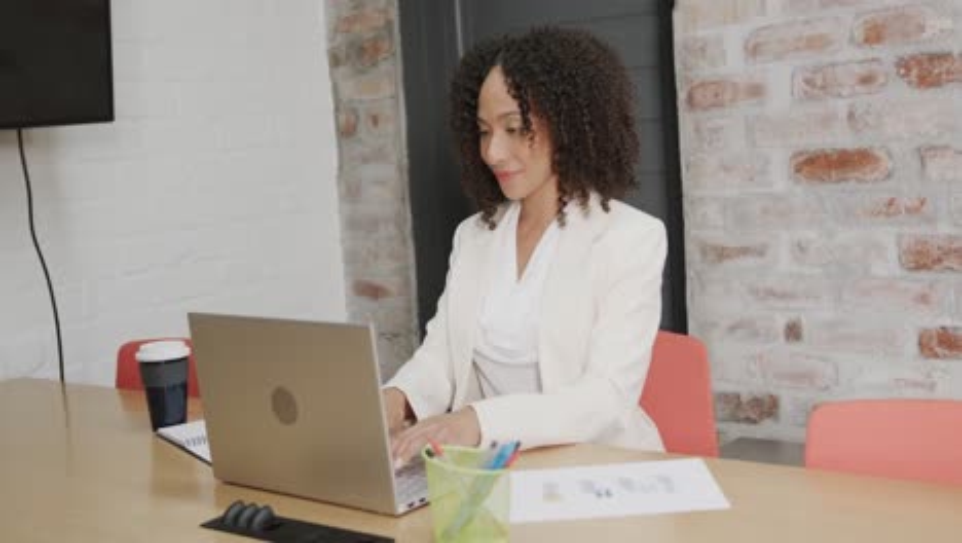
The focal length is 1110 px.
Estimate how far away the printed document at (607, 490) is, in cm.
137.6
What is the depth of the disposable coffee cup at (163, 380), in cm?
186.2
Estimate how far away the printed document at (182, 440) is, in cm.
179.3
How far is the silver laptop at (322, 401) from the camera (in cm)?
137.7
